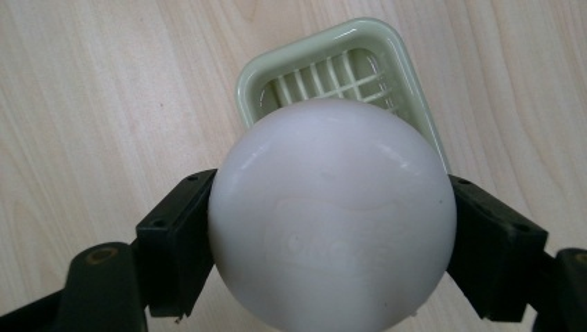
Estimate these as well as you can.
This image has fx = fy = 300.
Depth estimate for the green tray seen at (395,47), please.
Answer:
13.8 cm
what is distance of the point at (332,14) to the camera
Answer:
17.2 cm
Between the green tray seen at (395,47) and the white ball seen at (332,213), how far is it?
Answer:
10.3 cm
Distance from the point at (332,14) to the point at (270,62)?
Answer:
6.0 cm
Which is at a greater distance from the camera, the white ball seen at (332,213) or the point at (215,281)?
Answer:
the point at (215,281)
